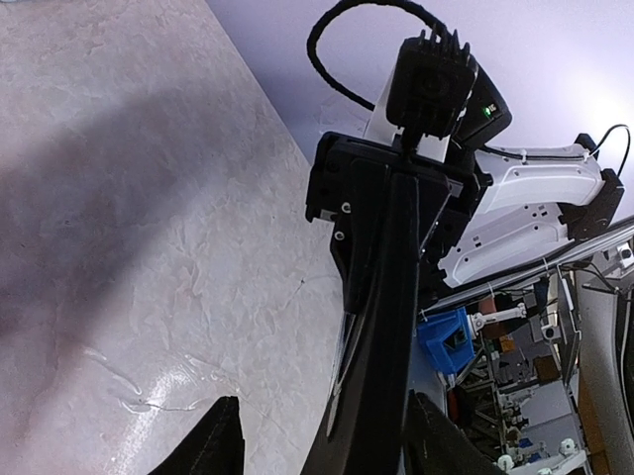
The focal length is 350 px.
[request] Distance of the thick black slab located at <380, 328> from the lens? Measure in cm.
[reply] It's about 9.3 cm away.
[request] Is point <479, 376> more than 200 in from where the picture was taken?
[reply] Nope.
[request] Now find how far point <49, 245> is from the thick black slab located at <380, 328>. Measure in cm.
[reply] roughly 19.5 cm
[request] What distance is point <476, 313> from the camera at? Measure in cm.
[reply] It's 126.7 cm away.
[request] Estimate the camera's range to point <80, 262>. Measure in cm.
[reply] It's 18.5 cm away.
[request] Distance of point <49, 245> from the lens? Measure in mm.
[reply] Point <49, 245> sits about 167 mm away.
